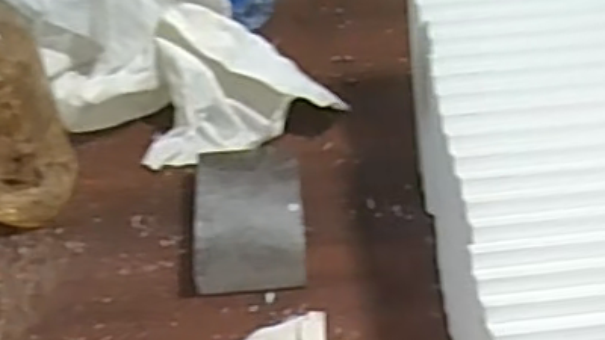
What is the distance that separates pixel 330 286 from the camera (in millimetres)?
558

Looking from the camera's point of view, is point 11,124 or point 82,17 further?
point 82,17

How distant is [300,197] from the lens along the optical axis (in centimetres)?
59.0

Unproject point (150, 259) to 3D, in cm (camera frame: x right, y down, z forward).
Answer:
(-10.0, 5.9, 57.8)

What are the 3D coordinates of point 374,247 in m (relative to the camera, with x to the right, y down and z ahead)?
(0.047, 0.051, 0.576)

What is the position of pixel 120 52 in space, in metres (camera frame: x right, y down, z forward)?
(-0.129, -0.084, 0.624)

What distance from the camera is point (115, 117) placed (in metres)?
0.63

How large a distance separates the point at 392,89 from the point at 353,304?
7.23 inches

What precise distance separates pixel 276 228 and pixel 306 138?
9.9cm

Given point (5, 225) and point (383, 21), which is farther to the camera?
point (383, 21)

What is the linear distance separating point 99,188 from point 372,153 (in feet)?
0.64

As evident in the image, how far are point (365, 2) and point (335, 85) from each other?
105mm

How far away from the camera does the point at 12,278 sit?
571mm

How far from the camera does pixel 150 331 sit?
54.7 centimetres

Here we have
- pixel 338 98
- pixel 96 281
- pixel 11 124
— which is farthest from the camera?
pixel 338 98

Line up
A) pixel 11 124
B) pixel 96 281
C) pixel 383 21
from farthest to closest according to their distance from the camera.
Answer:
pixel 383 21, pixel 96 281, pixel 11 124

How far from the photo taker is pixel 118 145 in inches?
25.07

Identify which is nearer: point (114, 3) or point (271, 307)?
point (271, 307)

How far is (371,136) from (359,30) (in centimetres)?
11.9

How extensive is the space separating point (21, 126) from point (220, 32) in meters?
0.18

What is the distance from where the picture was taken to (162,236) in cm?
58.9

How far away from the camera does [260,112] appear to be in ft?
2.07

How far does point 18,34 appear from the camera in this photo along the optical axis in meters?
0.52
